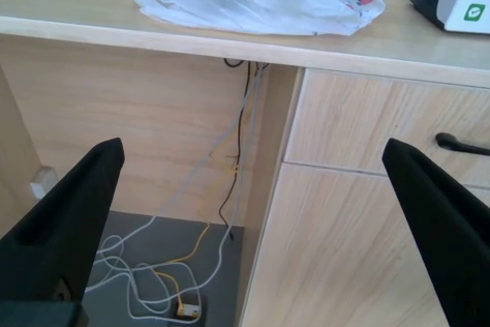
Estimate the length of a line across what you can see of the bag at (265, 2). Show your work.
Physical size ≈ 26.1 cm
Edges: (136, 2), (383, 2)
Apparent size = 383 - 136 = 247 px
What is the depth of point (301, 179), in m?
0.412
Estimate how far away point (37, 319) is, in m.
0.063
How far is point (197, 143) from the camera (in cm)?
103.5
